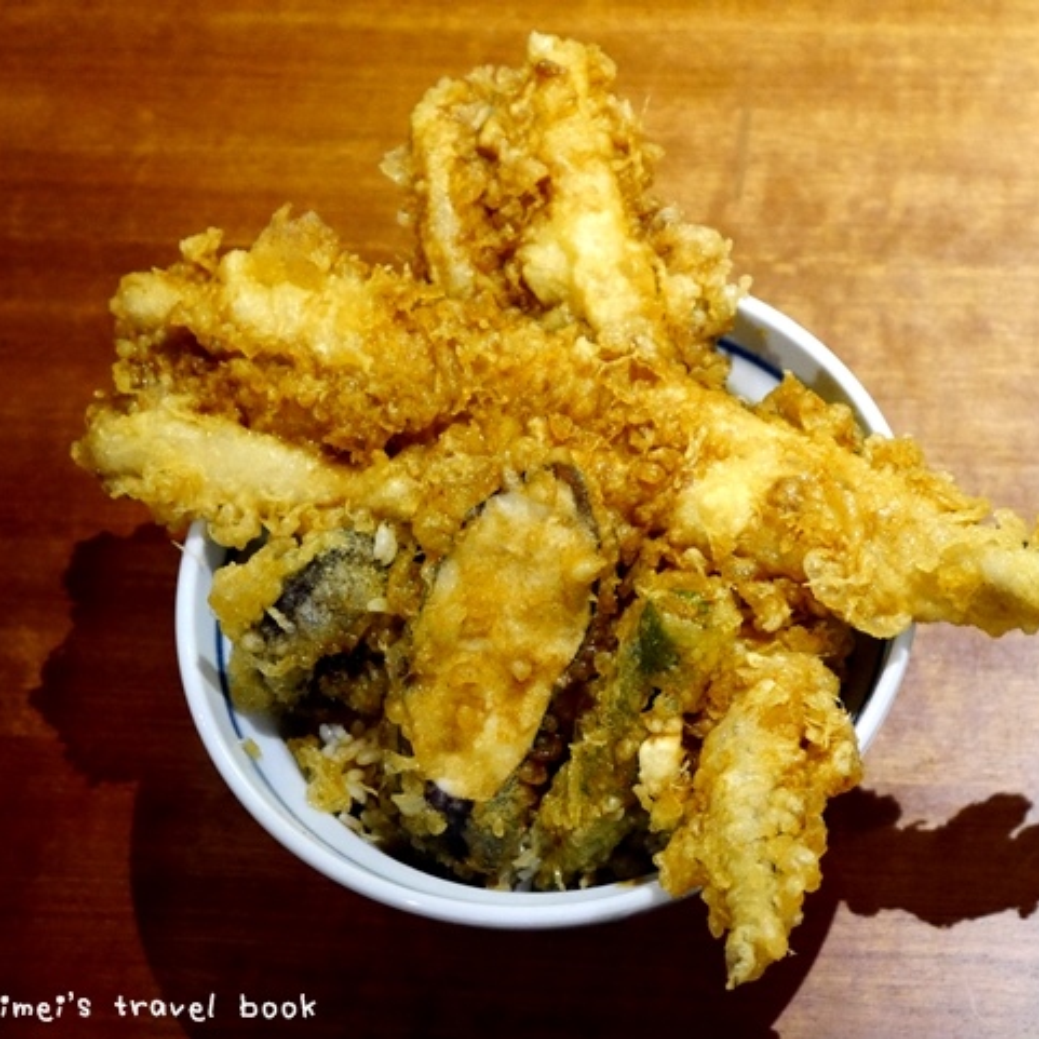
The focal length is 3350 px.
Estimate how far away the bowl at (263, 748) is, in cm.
72.4
